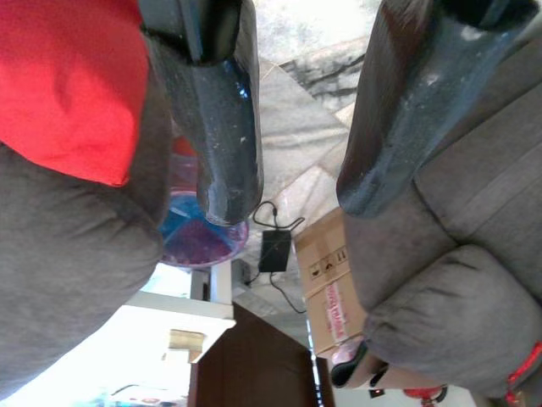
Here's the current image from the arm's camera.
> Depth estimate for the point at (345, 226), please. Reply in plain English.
The estimated depth of the point at (345, 226) from the camera is 0.821 meters.
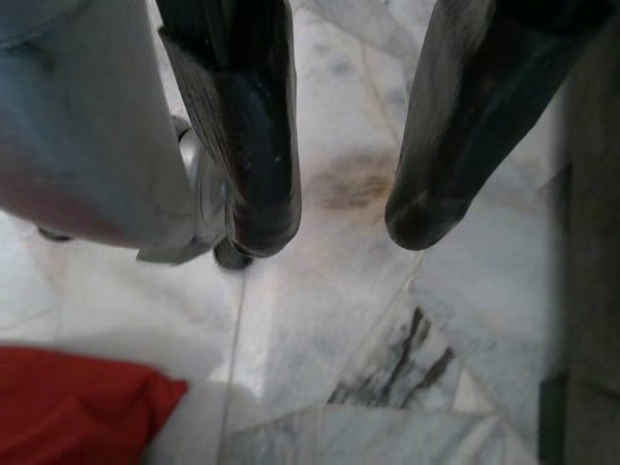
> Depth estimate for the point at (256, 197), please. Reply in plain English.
The estimated depth of the point at (256, 197) from the camera is 0.070 meters.
